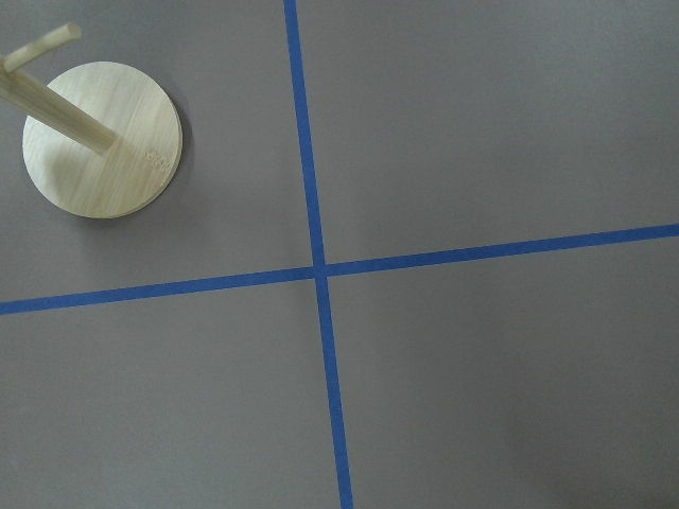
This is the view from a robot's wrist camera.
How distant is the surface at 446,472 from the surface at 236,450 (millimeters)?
Best guess: 169 mm.
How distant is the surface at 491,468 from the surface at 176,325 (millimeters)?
Best guess: 278 mm.
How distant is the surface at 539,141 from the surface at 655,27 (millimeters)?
Best guess: 141 mm.
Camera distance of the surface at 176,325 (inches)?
Roughly 15.7 in from the viewpoint.
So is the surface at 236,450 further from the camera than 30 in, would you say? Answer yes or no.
No.
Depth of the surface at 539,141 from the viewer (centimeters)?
Approximately 40.7 cm.
